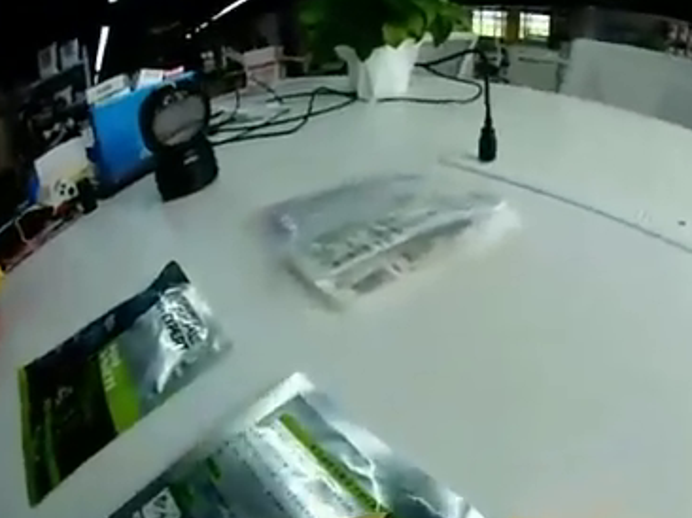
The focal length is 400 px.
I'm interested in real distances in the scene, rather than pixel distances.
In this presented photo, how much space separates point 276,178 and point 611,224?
33.0 cm

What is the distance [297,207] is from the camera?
1.075 ft

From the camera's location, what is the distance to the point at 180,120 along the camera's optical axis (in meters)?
0.419

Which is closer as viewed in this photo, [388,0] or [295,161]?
[295,161]

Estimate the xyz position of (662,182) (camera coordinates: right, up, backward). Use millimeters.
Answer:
(319, 98, -320)

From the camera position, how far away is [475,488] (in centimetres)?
11.6

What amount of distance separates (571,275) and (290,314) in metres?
0.165

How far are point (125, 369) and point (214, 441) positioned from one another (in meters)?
0.087

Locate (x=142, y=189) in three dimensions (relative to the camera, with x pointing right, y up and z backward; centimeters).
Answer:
(-31.4, 11.3, -54.8)

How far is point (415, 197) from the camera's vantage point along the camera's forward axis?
0.976 ft

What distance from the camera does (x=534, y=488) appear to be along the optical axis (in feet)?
0.361

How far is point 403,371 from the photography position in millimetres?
171

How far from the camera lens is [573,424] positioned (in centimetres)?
12.8

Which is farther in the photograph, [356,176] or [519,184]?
[356,176]

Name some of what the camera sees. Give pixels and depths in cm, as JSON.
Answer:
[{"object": "foil pouches", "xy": [242, 515], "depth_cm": 12.2}]

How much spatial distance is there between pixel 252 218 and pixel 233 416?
0.698 ft

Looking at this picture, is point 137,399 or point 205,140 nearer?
point 137,399

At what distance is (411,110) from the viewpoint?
2.172 feet
